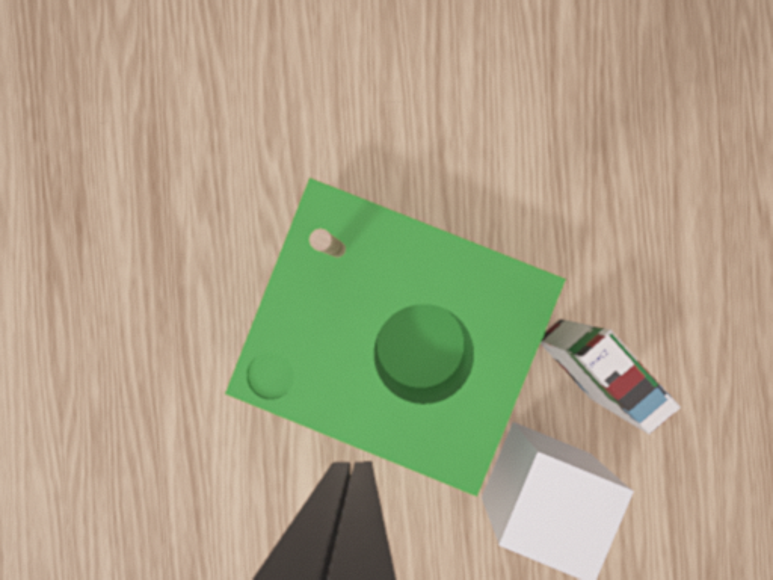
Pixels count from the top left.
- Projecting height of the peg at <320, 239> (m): 0.05
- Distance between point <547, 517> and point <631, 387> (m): 0.08
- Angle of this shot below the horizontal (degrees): 88
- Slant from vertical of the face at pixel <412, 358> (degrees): 90
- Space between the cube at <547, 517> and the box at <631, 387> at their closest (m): 0.03
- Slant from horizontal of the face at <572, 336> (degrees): 90
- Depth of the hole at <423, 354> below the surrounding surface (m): 0.04
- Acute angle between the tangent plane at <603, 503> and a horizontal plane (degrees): 0
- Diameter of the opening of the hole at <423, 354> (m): 0.05
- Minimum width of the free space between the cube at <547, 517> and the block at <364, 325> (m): 0.02
